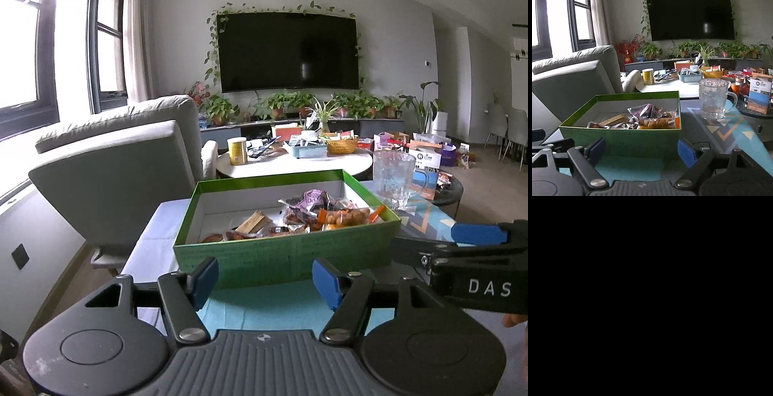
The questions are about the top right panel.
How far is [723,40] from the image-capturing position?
243.8cm

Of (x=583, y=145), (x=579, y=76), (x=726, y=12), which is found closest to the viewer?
(x=583, y=145)

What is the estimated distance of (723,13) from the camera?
2.22 meters

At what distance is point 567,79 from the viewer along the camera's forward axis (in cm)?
67.8

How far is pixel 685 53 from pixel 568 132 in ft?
8.01

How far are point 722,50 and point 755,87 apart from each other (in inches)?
79.27

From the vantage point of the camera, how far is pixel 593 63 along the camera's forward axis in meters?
0.65

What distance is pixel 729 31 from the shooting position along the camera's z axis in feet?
7.69

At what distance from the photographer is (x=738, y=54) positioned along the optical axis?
2.30m

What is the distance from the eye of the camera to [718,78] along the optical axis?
1.08 meters

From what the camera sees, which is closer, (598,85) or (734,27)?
(598,85)

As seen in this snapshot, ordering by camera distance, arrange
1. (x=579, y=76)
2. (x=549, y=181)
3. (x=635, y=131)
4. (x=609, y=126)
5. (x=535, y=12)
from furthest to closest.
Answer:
(x=535, y=12) → (x=579, y=76) → (x=609, y=126) → (x=635, y=131) → (x=549, y=181)

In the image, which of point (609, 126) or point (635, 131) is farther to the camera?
point (609, 126)

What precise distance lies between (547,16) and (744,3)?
332.6 cm

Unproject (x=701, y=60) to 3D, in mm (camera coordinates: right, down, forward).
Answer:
(499, -380, 1405)

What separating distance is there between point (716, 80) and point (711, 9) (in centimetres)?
259.0

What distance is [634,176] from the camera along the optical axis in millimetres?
239

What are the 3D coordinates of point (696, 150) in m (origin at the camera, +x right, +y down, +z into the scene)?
(0.032, 0.038, 0.099)

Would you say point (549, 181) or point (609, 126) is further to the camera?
point (609, 126)

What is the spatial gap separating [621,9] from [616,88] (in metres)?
2.30

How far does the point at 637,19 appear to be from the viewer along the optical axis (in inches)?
97.43

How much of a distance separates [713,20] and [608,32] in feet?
6.39

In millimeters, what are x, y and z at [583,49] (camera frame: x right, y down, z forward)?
(-1045, -772, 2028)
